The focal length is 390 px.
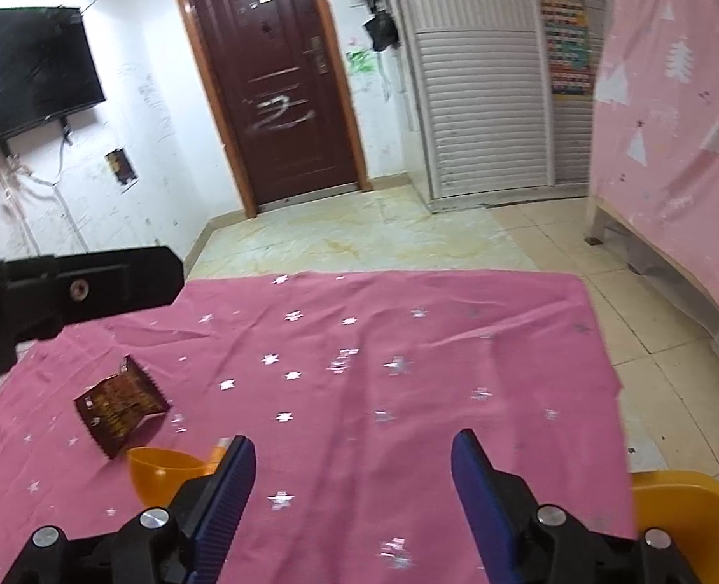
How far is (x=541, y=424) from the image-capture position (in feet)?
0.582

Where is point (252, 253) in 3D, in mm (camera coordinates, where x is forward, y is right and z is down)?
(2221, -619, -234)

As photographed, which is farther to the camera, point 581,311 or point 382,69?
point 382,69

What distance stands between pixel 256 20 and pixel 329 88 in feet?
2.294

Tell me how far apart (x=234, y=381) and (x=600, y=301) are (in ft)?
4.979

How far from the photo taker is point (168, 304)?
112 millimetres

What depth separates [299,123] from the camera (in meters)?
2.448

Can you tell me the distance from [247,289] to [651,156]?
1.522m

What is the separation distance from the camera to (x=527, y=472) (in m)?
0.157

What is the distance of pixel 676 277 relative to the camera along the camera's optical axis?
120.9 centimetres

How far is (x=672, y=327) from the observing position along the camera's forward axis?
1.140 metres

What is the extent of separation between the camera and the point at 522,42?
165.2cm

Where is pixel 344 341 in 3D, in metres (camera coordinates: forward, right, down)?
(0.260, -0.010, 0.033)

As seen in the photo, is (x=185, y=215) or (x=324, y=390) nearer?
(x=324, y=390)

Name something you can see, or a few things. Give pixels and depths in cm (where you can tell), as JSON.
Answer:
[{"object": "large orange-yellow container", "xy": [698, 547]}, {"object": "pink star-print cloth", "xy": [412, 356], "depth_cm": 23.7}, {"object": "small orange bowl", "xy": [167, 471], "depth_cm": 16.0}, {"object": "orange thread spool", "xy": [220, 451]}, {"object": "crumpled brown snack wrapper", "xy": [123, 407], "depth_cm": 21.2}]

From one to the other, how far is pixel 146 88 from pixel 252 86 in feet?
2.276

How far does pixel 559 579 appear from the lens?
49 millimetres

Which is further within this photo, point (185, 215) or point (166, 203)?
point (185, 215)
